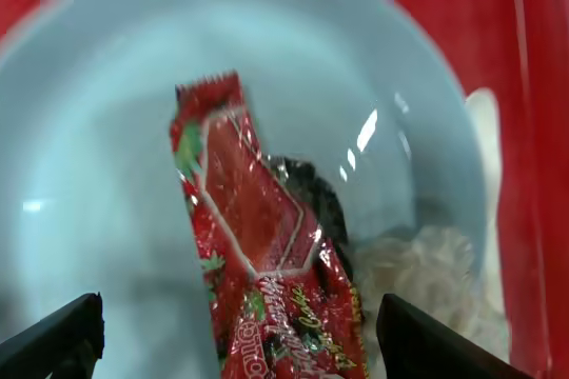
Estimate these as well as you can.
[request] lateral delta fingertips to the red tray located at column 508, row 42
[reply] right by 12.6 cm
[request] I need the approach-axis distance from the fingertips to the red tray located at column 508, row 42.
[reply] approximately 10.5 cm
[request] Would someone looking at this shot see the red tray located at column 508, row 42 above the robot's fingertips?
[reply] yes
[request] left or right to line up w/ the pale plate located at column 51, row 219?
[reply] left
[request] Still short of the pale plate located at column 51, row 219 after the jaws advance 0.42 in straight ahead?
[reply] yes
